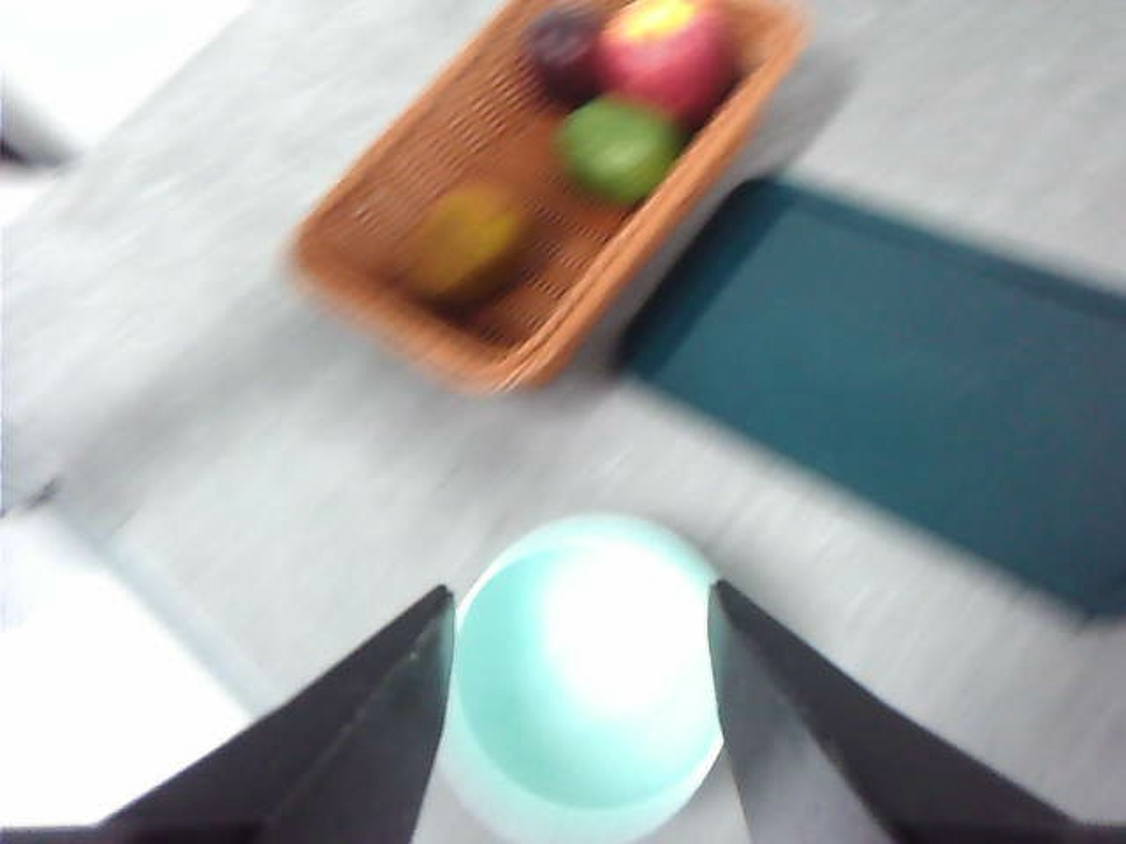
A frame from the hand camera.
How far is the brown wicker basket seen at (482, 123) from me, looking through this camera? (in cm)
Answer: It's roughly 51.5 cm from the lens.
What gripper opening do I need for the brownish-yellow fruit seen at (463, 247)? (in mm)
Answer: My estimate is 82 mm.
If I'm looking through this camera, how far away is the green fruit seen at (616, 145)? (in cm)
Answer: About 43.6 cm.
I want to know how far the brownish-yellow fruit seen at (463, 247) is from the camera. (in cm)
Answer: The camera is 44.0 cm from the brownish-yellow fruit seen at (463, 247).
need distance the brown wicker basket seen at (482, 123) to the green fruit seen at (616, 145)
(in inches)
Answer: About 4.8 in.
